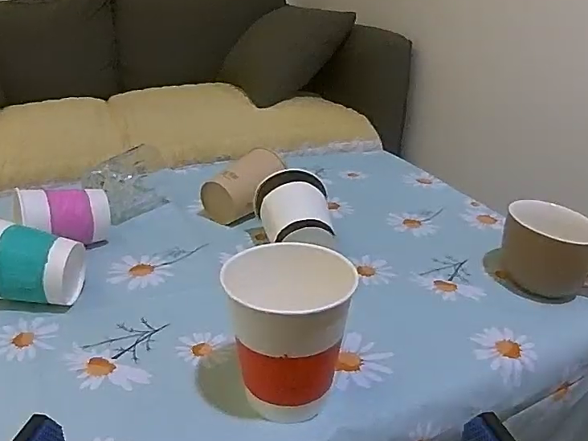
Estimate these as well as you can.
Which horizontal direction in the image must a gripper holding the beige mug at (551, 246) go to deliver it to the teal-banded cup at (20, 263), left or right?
left
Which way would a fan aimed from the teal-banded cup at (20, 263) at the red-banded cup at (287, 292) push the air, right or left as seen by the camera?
right
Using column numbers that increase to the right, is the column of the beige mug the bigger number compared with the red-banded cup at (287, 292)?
yes
